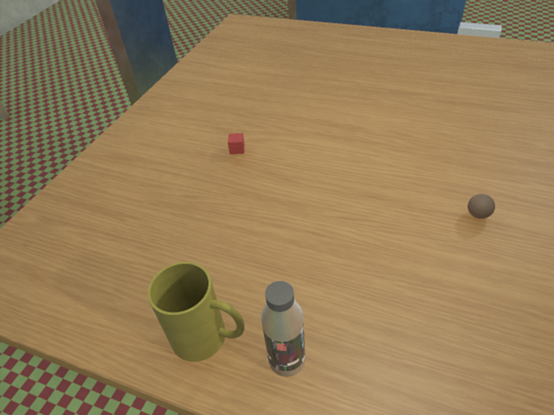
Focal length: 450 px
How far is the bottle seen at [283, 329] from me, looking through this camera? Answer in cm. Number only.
47.6
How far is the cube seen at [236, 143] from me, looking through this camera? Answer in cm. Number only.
85.6
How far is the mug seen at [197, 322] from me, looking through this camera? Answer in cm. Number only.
51.7
